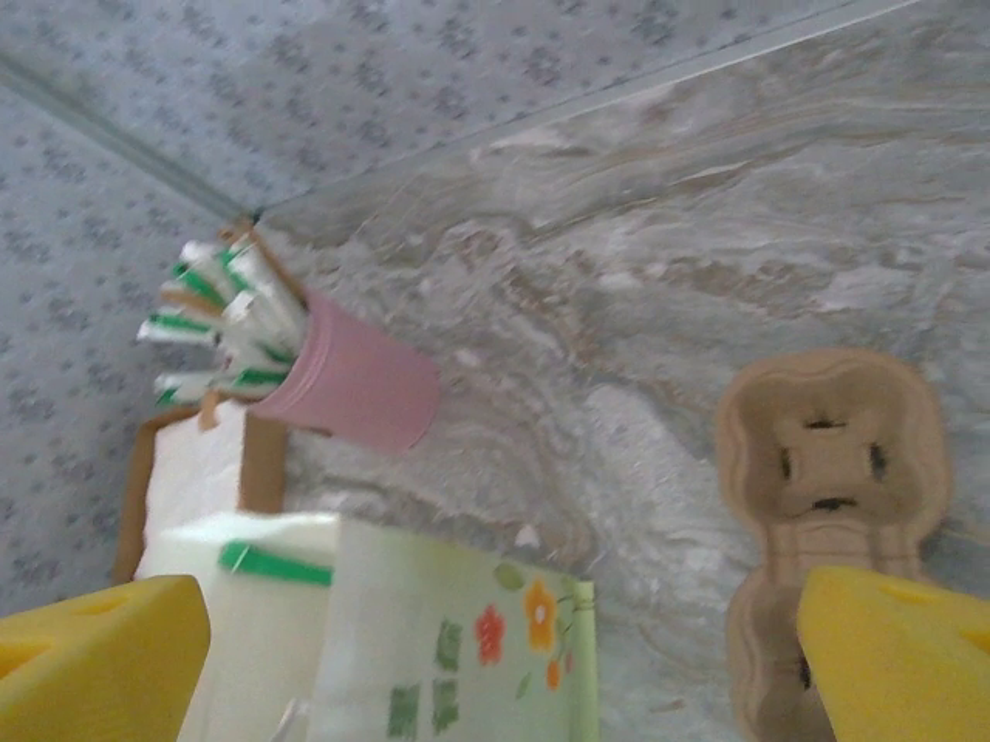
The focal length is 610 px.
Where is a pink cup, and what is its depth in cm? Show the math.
Location: (359, 385)
Opposite edges: (332, 433), (380, 333)
Size in pixels = √((380 - 332)² + (433 - 333)²) = 111 px
Real size ≈ 9.4 cm
Distance from the camera = focal length · real size / size in pixels = 610 · 9.4 / 111 = 51.7 cm
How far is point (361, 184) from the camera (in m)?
0.772
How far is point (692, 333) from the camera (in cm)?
45.2
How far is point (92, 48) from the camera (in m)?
0.661
